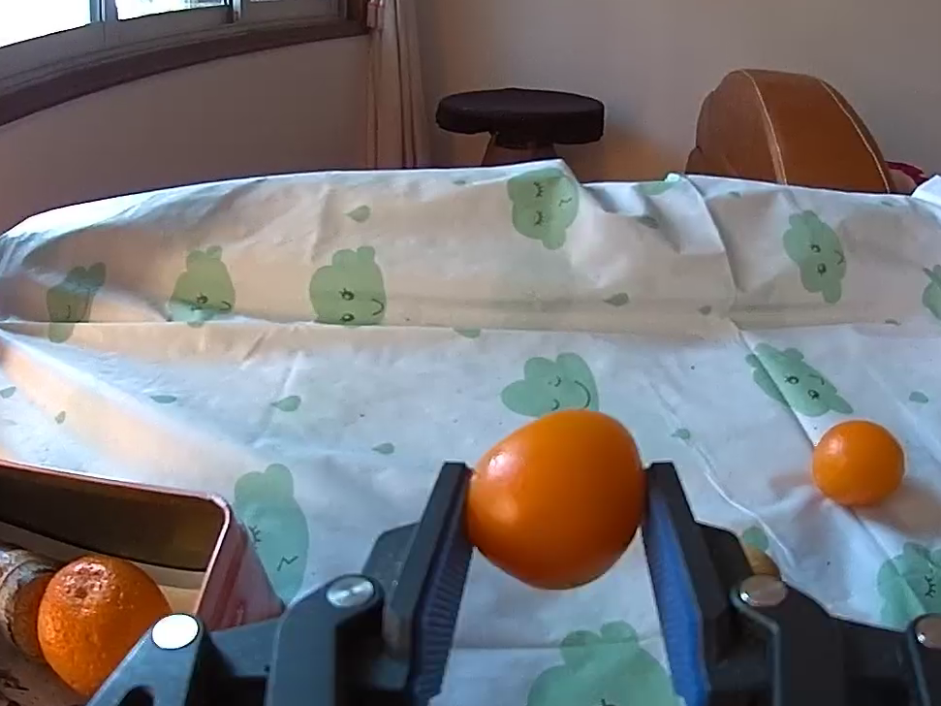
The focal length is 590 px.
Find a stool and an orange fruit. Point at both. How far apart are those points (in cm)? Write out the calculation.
Stool: pixel (519, 118), depth ≈ 186.6 cm
Orange fruit: pixel (553, 498), depth ≈ 10.1 cm
Difference in the image plane ≈ 73.7 cm
Depth difference = 186.6 − 10.1 = 176.5 cm
Distance = √(difference in the image plane² + depth difference²) = √(73.7² + 176.5²) = 191.3 cm
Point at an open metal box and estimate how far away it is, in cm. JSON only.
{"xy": [78, 506], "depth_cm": 14.5}
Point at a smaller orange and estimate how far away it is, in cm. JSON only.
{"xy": [859, 463], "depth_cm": 20.5}
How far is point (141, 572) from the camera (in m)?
0.134
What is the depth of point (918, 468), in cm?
23.1
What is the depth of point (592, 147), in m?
2.394
